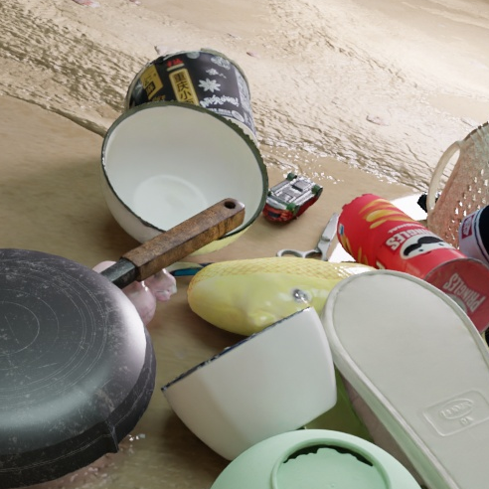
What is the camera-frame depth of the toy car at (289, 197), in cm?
96.7
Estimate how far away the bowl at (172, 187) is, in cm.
83.5
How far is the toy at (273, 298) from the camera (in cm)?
74.0
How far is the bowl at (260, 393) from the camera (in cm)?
60.5
